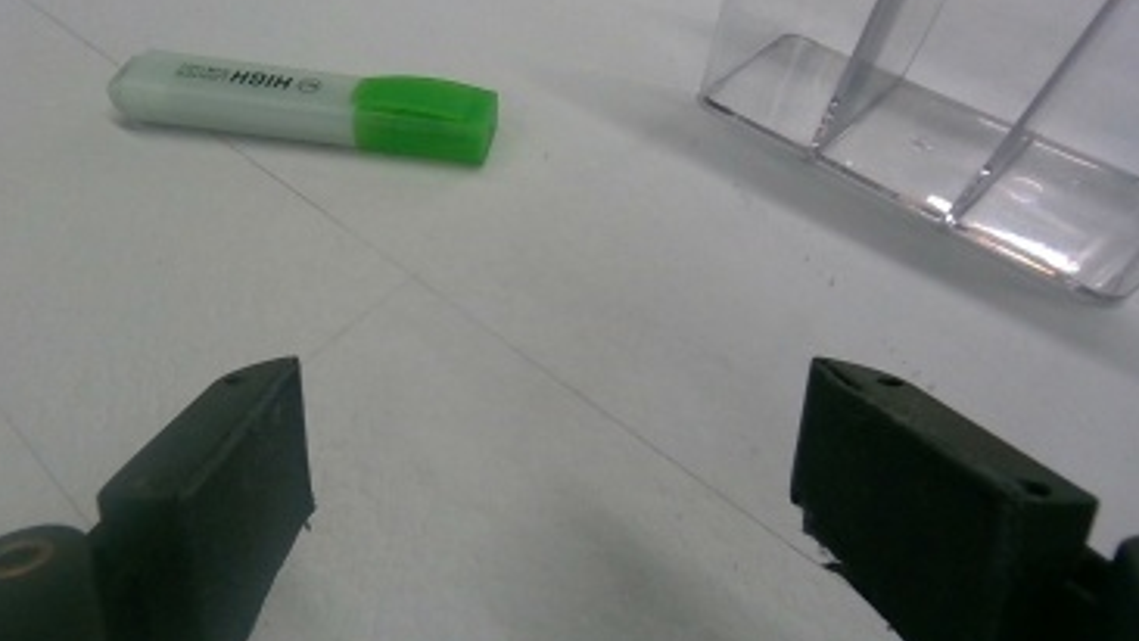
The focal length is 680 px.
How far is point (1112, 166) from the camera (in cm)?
20.3
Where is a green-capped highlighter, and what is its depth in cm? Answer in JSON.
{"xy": [406, 116], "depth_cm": 19.6}
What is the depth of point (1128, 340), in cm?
16.7
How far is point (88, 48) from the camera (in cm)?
24.3
